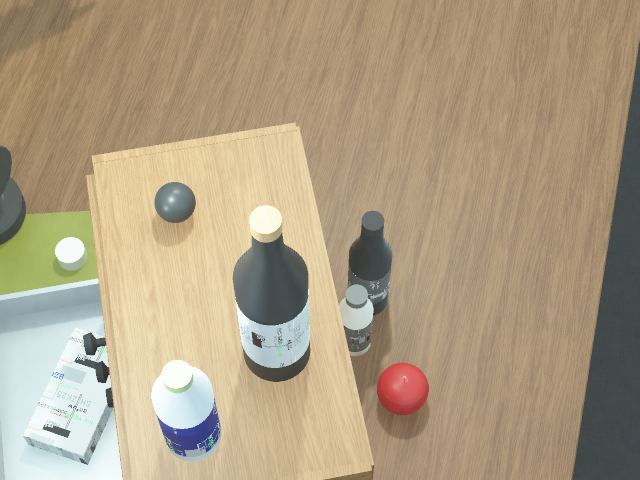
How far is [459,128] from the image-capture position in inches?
77.96

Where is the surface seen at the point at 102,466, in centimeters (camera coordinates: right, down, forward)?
(-29.7, 30.9, 170.0)

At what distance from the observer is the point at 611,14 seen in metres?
2.089

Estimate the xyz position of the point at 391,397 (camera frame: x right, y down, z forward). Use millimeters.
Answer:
(98, 215, 1702)

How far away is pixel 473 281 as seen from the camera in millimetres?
1850

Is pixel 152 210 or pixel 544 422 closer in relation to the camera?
pixel 152 210

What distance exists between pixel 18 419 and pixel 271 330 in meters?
0.610

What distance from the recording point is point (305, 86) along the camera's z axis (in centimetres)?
202.0

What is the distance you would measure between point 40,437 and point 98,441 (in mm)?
81

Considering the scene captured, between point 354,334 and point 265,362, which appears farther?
point 354,334

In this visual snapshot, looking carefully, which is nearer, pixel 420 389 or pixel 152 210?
pixel 152 210

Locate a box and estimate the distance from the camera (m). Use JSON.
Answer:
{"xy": [72, 404], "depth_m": 1.704}

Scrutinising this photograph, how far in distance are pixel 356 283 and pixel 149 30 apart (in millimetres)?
625

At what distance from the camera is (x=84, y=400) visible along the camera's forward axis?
1.706 metres

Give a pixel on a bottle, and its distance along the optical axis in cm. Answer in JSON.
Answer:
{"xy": [357, 319], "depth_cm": 169.2}

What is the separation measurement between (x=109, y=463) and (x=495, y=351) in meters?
0.567

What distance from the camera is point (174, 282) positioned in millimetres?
1455

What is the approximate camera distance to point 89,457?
5.568 feet

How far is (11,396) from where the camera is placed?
1.750 metres
